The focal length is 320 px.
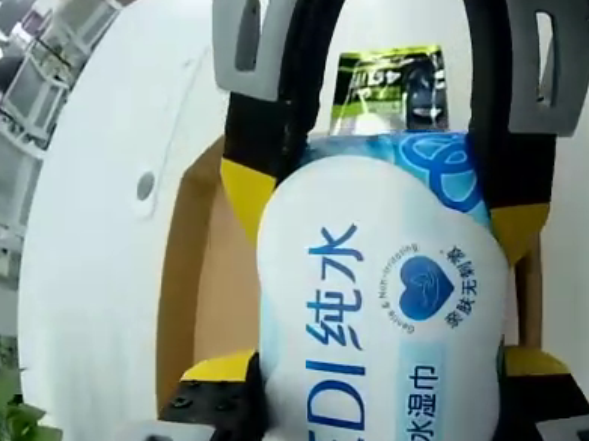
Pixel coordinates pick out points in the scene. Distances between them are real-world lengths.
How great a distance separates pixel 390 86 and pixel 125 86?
536mm

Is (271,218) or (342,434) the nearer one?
(342,434)

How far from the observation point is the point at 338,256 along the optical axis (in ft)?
0.285

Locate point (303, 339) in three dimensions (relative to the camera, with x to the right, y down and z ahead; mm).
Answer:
(2, 34, 88)

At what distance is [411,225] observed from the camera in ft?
0.264

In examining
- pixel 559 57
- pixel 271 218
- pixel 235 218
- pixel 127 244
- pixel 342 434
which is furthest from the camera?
pixel 127 244

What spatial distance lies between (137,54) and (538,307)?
30.91 inches

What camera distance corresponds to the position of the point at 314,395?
0.083 metres

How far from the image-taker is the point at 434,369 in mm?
71

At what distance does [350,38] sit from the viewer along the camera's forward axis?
34.5 cm

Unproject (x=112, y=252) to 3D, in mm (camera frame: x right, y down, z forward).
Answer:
(-274, 46, 416)

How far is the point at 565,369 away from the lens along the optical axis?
6.2 cm

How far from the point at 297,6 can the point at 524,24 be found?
5.7 cm

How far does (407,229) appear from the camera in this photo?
0.264ft

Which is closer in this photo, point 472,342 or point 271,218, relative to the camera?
point 472,342

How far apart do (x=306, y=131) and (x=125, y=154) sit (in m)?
0.473

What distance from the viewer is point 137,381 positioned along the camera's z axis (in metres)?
0.343

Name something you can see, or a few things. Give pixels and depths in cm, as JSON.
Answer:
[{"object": "wipes pack", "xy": [377, 331], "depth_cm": 7.9}, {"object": "open box", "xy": [196, 271], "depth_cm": 31.5}, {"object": "table", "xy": [128, 106], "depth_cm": 51.3}]
